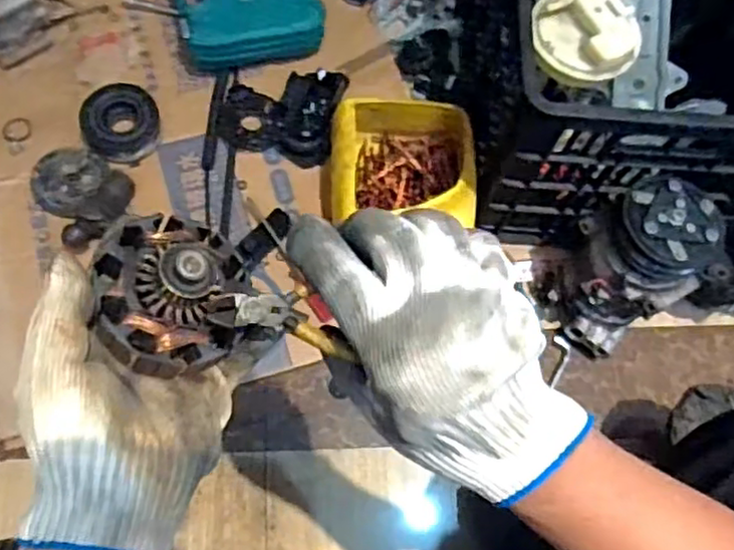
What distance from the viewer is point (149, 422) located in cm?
30.4

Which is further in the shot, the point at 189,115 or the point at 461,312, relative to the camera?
the point at 189,115

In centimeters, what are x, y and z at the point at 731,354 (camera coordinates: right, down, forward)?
(48.8, 11.4, 93.6)

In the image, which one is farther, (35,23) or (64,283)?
(35,23)

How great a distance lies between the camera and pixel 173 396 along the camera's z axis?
32.7 cm

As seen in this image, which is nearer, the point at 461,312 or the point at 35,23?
the point at 461,312

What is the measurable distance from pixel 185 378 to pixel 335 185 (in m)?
0.56

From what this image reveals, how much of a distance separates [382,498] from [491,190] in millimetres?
412

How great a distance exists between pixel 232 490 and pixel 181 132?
51.6 cm

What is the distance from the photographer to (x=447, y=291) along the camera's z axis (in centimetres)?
31.4

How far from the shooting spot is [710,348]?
93.6cm

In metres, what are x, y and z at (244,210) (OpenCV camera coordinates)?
(-0.171, -0.083, 0.942)

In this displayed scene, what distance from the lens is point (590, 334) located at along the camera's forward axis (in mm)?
886

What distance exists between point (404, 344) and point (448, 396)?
0.03m

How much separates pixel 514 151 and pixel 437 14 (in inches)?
15.40

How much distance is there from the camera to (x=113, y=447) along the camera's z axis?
277 millimetres

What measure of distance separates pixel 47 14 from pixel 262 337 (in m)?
0.90

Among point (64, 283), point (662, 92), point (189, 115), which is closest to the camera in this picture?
point (64, 283)

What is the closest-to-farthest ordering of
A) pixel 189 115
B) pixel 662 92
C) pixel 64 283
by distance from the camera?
pixel 64 283 < pixel 662 92 < pixel 189 115

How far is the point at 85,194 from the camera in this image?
0.91 m

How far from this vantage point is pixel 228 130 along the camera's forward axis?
989 millimetres

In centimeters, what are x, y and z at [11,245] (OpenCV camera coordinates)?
(-47.9, -3.5, 89.6)

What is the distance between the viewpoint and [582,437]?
0.33m
